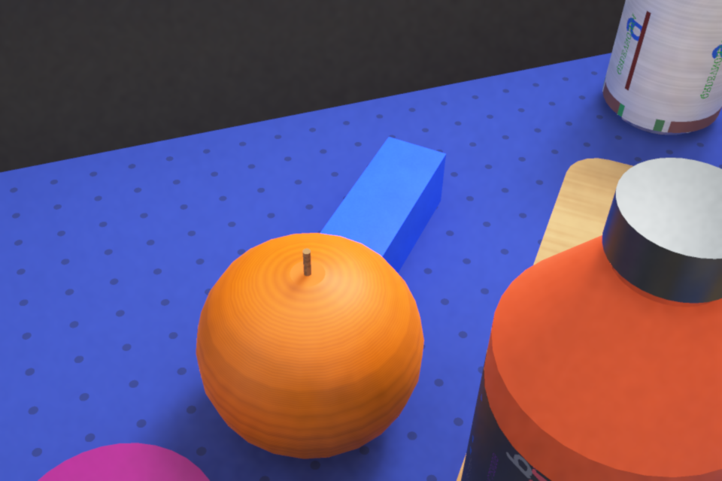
[request] Judging by depth only, is the point at column 570, row 452 nearer to the viewer than the point at column 478, row 281? Write 1 for yes and 0 for no.
[reply] 1
[request] Given 370 mm, is the point at column 690, row 330 nearer the camera than that? Write 1 for yes and 0 for no.
[reply] 1
[request] Given 110 mm, is the point at column 285, row 428 nearer the camera than that? Write 1 for yes and 0 for no.
[reply] 0
[request] Of the point at column 369, row 336 and the point at column 243, row 447, which lies nearer to the camera?
[reply] The point at column 369, row 336
[request] From where this photo was taken, how far away is the point at column 230, row 361 in mm?
[reply] Approximately 262 mm
[request] What's the as-the-crow-flies distance from the point at column 369, row 336 to the point at column 570, row 452 in mm?
[reply] Approximately 90 mm
[request] Checking: how far is the point at column 478, row 281 from the point at column 690, row 330 in mm?
[reply] Approximately 192 mm
